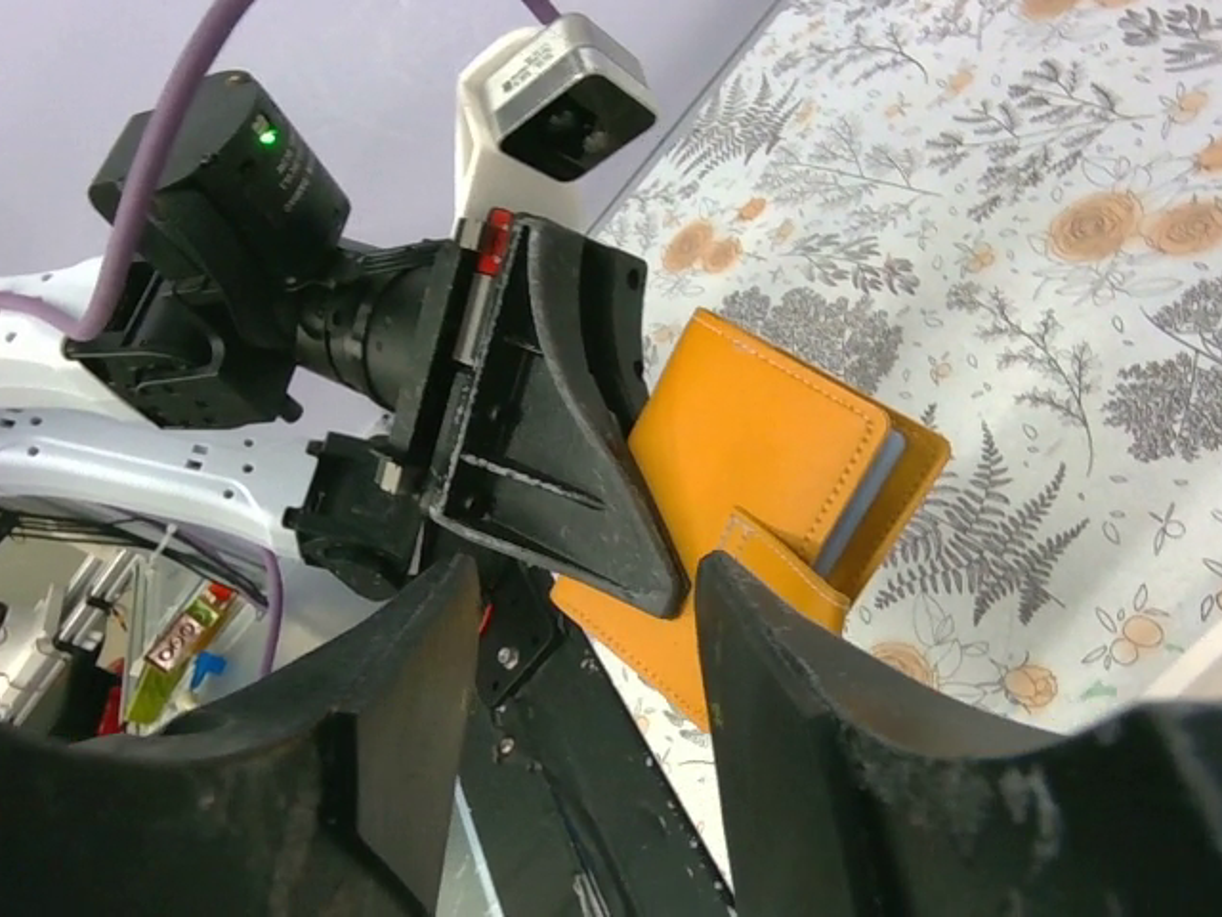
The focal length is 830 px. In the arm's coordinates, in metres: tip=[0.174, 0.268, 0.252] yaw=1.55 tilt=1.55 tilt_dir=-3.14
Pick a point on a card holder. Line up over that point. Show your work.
Card holder: at (758, 440)
Spot straight below the gripper: (1056, 830)
Offset right in the picture: about 0.006 m (measured in the arm's xy plane; from this camera angle, the point appears left of the landing spot)
Offset up in the picture: about 0.065 m
Picture right, in the arm's axes = (cos(yaw), sin(yaw)) = (cos(1.55), sin(1.55)) = (0.021, 1.000)
Picture up, in the arm's axes = (-sin(yaw), cos(yaw)) = (-1.000, 0.021)
Move = offset right * picture right + offset up * picture up = 0.006 * (0.021, 1.000) + 0.065 * (-1.000, 0.021) = (-0.065, 0.007) m
New position = tip + move = (0.174, 0.268) + (-0.065, 0.007) = (0.109, 0.275) m
Distance to move = sqrt((-0.065)^2 + 0.007^2) = 0.065 m
Already lined up (within 0.02 m)? 0.065 >= 0.02, so no
